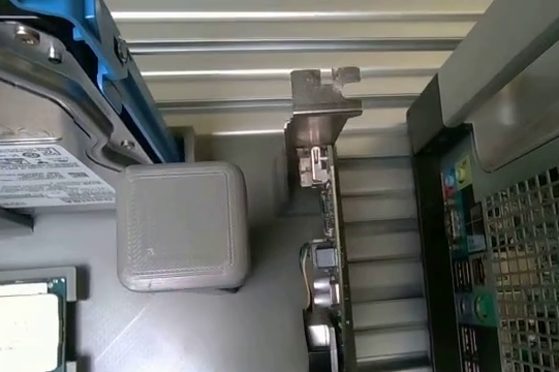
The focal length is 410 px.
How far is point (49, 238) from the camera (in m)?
0.213
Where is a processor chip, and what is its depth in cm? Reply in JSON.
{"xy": [12, 333], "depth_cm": 19.4}
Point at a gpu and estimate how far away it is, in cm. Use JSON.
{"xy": [328, 282], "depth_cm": 15.4}
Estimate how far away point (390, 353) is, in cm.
23.3
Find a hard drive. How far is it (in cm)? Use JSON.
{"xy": [29, 126], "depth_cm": 11.6}
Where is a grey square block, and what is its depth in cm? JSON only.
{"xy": [182, 225], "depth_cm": 8.6}
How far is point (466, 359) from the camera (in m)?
0.212
